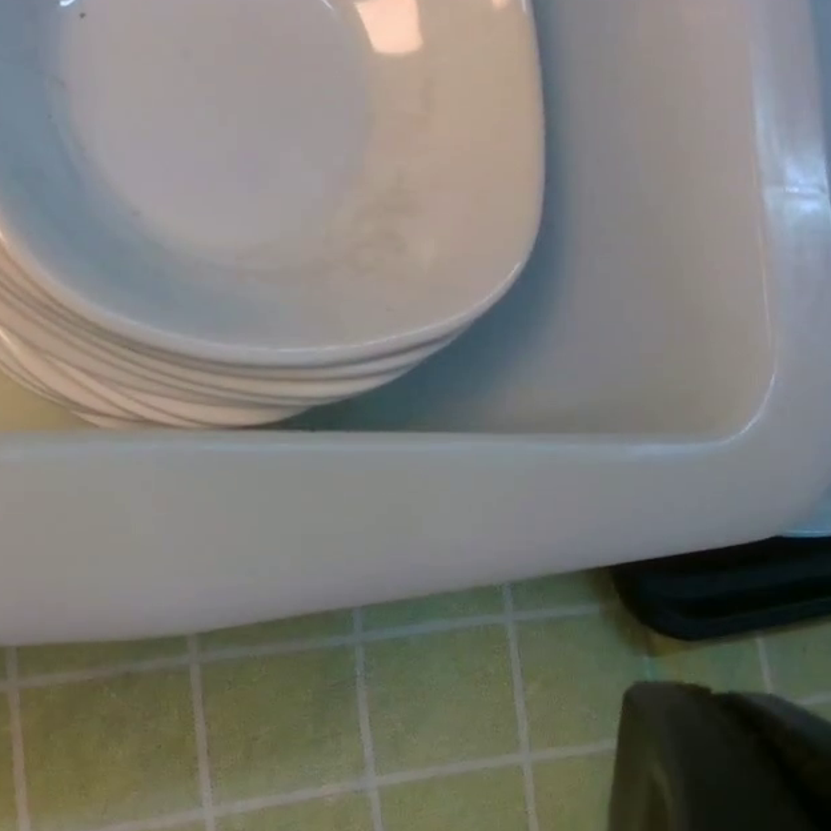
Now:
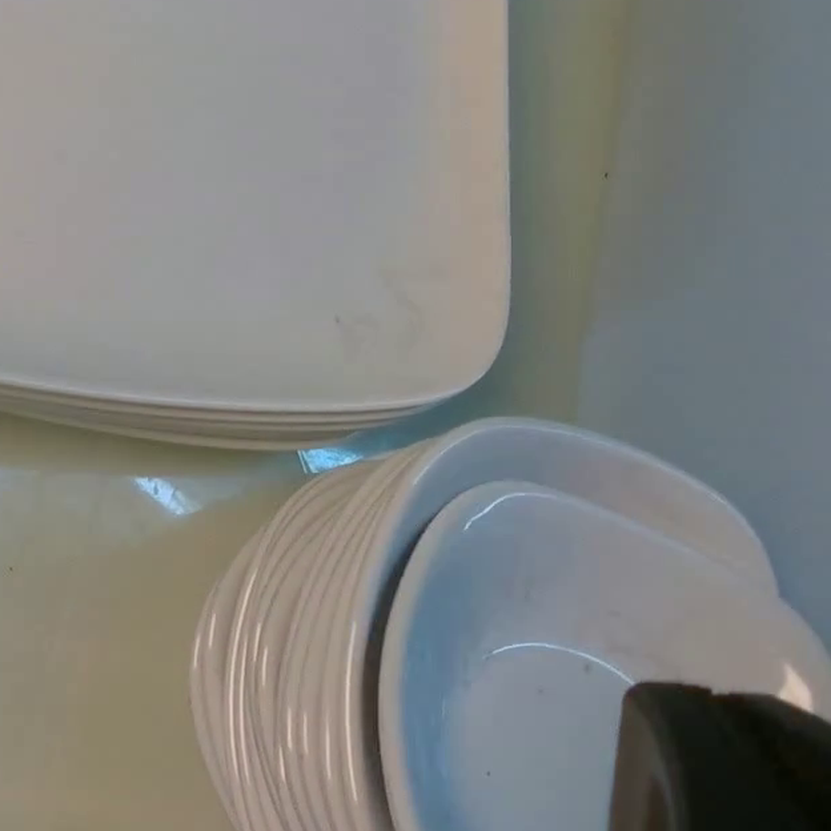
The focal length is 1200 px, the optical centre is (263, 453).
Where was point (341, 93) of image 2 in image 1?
out of view
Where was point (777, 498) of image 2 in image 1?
out of view
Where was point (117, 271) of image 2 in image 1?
out of view
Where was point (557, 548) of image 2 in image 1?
out of view
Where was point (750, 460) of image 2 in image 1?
out of view
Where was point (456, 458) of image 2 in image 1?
out of view
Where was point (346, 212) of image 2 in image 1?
out of view
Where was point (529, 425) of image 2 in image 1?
out of view
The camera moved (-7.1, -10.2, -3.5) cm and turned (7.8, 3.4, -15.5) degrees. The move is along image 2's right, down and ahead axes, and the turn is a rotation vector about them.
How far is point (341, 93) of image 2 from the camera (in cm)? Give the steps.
Same point in image 1: out of view, so can't triangulate
Depth ≈ 34.0 cm
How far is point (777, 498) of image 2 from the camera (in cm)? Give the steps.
Same point in image 1: out of view, so can't triangulate
Depth ≈ 33.7 cm
